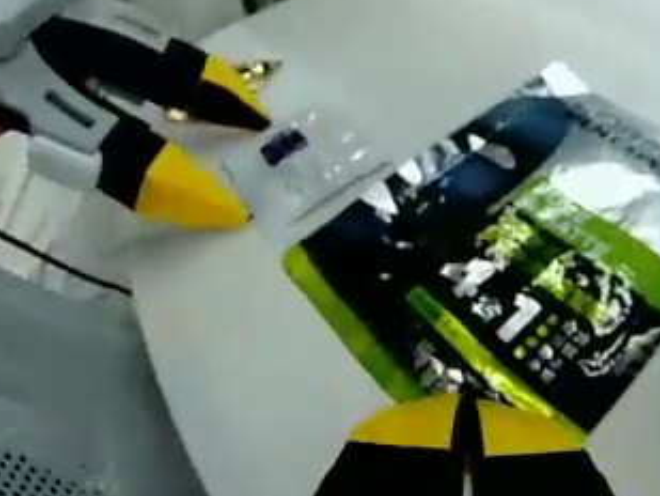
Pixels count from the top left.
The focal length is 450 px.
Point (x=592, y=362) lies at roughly 5 inches from the camera.
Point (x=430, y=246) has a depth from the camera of 6 inches.
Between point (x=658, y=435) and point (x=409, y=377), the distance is 3 inches.
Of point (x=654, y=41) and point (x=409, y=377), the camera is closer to point (x=409, y=377).
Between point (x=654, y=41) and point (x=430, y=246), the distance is 8 inches.
